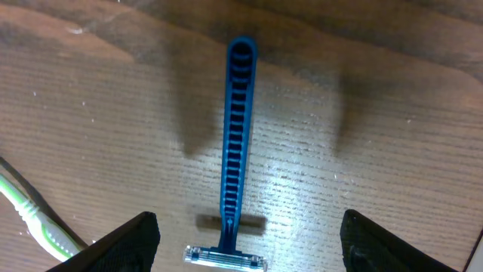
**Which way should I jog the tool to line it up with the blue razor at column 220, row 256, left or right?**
Looks like left.

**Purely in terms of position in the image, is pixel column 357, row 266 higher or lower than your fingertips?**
In the image, pixel column 357, row 266 appears lower than the fingertips.

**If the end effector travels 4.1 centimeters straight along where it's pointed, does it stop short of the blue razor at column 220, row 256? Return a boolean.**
False

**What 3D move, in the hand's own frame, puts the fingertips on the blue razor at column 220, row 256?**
It's 1.1 centimeters to the left, 4.1 centimeters down and 1.7 centimeters forward.

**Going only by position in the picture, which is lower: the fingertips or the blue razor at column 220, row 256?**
The blue razor at column 220, row 256 is lower in the picture.

